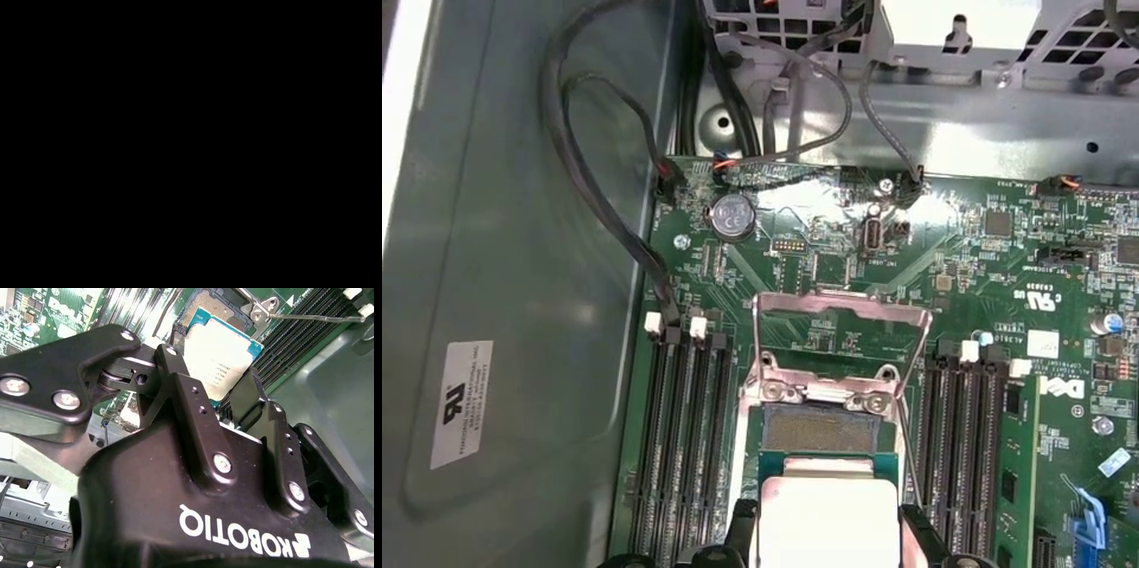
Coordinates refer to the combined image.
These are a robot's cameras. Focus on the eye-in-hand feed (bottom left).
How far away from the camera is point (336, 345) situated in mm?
192

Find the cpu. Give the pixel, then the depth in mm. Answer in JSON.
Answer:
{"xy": [222, 346], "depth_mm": 128}

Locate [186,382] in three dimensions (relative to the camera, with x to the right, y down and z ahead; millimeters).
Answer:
(0, -16, 81)

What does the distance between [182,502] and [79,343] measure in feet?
0.204

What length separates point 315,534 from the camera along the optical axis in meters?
0.068

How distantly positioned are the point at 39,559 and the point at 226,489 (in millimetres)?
307

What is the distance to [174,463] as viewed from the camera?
0.062 meters

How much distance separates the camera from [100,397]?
97 millimetres

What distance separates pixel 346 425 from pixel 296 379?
69mm

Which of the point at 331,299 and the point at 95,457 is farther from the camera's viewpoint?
the point at 331,299

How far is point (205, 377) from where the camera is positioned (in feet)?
0.449

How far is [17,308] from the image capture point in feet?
0.591

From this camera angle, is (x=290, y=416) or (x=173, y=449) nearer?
(x=173, y=449)

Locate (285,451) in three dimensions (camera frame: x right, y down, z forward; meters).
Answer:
(0.034, 0.008, 0.081)

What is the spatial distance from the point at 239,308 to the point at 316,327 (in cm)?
6.4

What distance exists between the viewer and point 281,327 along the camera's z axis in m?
0.183

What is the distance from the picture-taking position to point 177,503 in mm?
54

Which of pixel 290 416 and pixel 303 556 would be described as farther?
pixel 290 416
